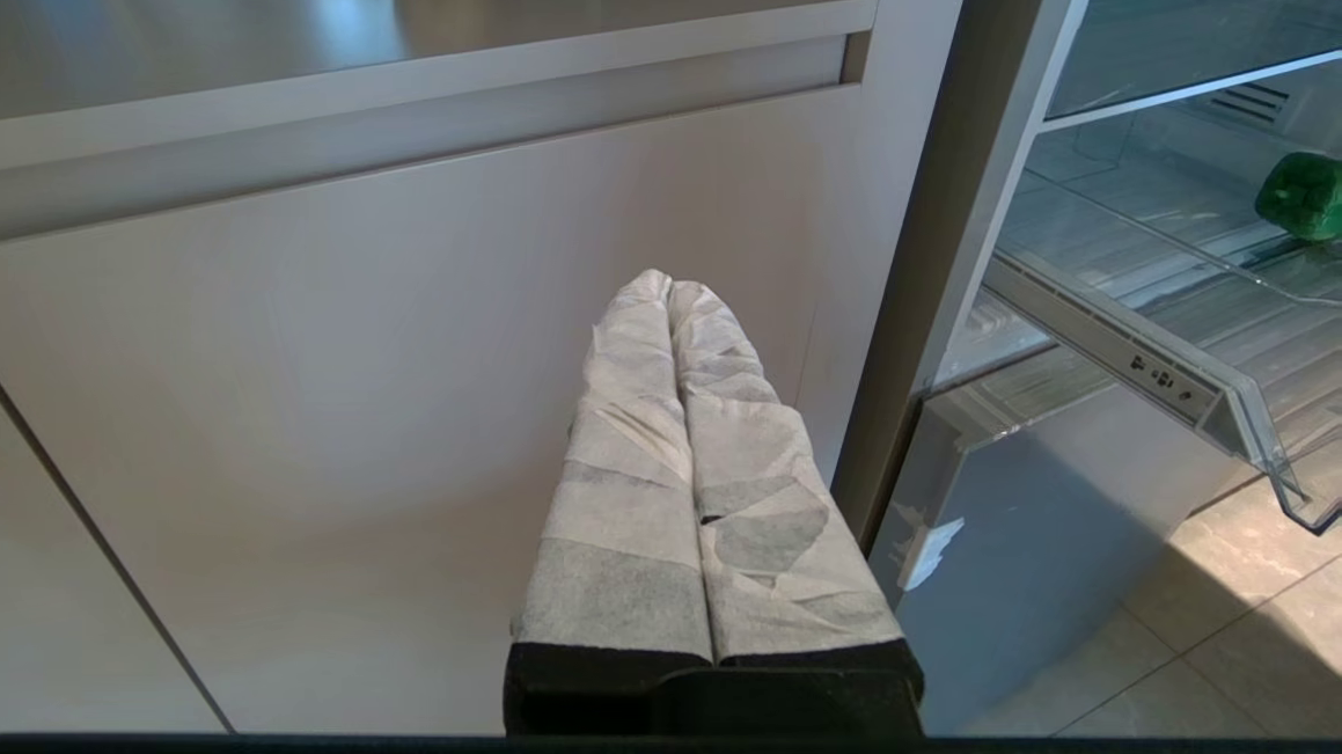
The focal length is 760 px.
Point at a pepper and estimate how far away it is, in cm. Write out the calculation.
Location: (1303, 197)
Endpoints: (1298, 151), (1298, 240)
Span in the image = 240 - 151 = 89 px
True span ≈ 8.6 cm
Depth = focal length × true span / span in the image = 760 × 8.6 / 89 = 73.4 cm
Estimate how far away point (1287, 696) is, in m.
1.187
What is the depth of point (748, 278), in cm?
44.8
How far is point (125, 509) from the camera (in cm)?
36.8
